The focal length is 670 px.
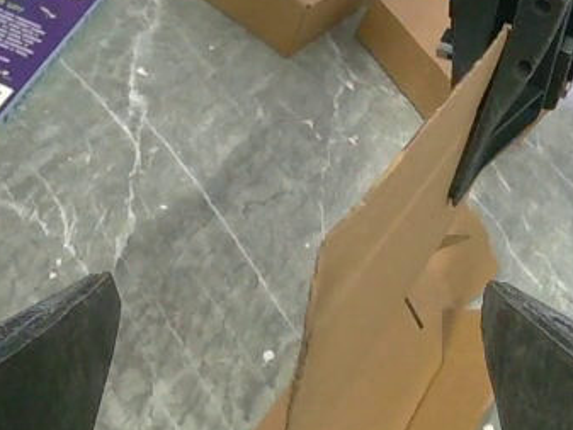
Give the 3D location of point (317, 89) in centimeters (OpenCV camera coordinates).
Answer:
(2.9, -11.6, 61.3)

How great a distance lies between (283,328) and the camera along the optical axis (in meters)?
0.448

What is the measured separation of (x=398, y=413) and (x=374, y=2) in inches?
16.11

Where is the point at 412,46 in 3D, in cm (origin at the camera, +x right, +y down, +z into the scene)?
(12.0, -16.0, 62.9)

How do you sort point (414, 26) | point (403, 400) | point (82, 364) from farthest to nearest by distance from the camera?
point (414, 26)
point (403, 400)
point (82, 364)

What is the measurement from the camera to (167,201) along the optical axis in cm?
48.3

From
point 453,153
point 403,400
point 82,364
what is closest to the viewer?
point 82,364

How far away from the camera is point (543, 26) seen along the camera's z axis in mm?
305

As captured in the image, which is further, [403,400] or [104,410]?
[403,400]

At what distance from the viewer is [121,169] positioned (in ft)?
1.600

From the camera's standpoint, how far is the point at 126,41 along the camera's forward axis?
22.52 inches

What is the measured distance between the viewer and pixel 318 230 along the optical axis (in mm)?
510

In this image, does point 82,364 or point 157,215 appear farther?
point 157,215

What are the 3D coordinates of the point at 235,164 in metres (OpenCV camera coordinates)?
(-0.040, -0.040, 0.525)

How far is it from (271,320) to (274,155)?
0.498 ft

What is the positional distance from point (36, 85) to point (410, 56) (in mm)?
337

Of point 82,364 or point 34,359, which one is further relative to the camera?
point 82,364

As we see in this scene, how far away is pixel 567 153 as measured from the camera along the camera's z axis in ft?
2.211

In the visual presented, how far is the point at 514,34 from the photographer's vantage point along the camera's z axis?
1.025ft

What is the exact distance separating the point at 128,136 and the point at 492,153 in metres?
0.277

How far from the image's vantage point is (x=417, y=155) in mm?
261

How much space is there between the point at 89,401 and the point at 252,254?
0.338 metres

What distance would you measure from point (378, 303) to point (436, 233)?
0.251 ft
